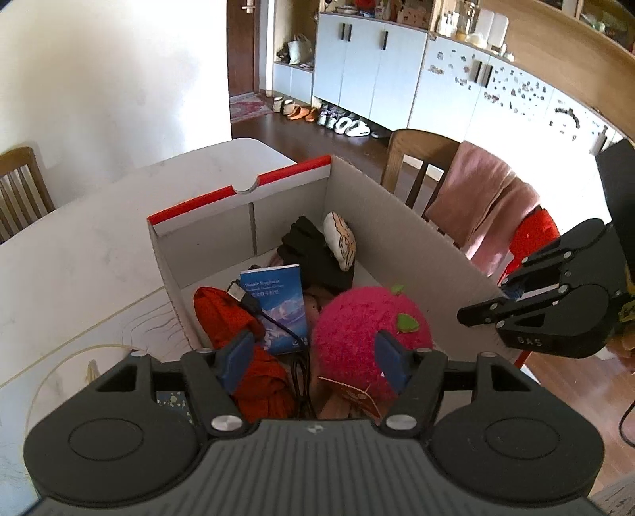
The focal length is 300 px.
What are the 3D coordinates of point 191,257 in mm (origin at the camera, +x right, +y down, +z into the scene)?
(-126, -7, 286)

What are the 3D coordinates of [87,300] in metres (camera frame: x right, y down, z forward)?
(-0.279, 0.044, 0.284)

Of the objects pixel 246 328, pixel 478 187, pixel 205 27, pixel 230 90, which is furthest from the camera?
pixel 230 90

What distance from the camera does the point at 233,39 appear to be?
217.5 centimetres

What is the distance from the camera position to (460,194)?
0.580 meters

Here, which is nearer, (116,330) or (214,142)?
(116,330)

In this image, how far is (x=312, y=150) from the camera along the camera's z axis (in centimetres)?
202.0

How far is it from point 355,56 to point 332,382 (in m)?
2.263

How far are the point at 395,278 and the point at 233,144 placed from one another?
1.344ft

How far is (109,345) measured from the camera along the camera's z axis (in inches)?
10.03

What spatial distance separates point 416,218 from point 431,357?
0.605 feet

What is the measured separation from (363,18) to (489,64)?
3.148 feet

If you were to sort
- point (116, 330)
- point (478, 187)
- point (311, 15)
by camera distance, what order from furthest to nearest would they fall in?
point (311, 15)
point (478, 187)
point (116, 330)

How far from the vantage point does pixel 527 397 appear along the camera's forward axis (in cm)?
5.8

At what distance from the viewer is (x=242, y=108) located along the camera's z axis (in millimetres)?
2464

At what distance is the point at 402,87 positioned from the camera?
1662 millimetres

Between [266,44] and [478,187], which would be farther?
[266,44]

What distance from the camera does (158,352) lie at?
0.854 feet

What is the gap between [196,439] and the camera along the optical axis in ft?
0.169

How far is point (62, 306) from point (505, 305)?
0.467 meters

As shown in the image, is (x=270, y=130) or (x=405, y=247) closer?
(x=405, y=247)

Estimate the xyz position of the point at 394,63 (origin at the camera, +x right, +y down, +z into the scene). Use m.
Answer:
(0.527, -1.335, 1.596)

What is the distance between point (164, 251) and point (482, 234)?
57.4 cm
